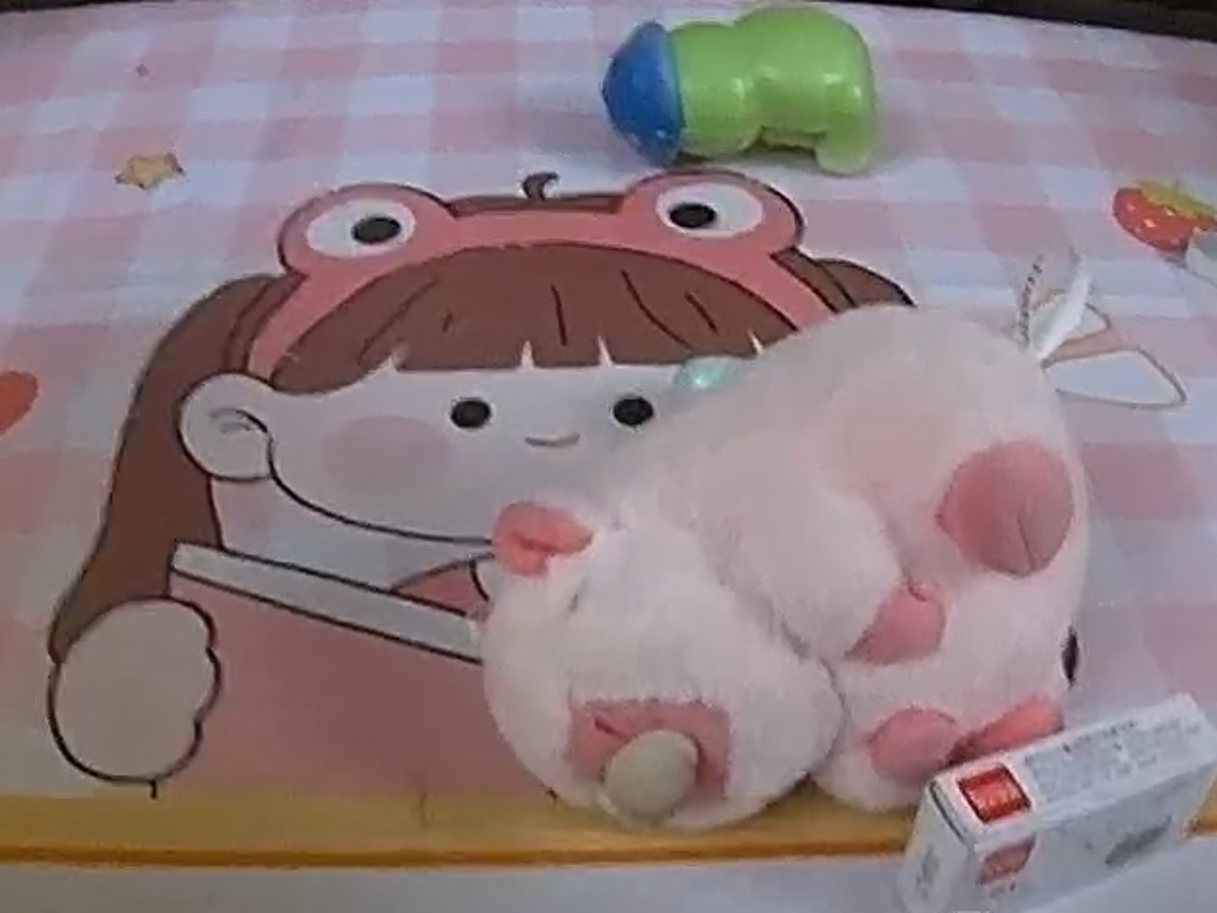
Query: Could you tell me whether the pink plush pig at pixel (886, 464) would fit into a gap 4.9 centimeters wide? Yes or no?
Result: No.
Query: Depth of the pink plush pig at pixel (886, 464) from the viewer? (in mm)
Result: 217 millimeters.
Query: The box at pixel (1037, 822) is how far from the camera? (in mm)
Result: 221 millimeters.
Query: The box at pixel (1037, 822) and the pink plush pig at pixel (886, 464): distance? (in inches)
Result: 2.5 inches.
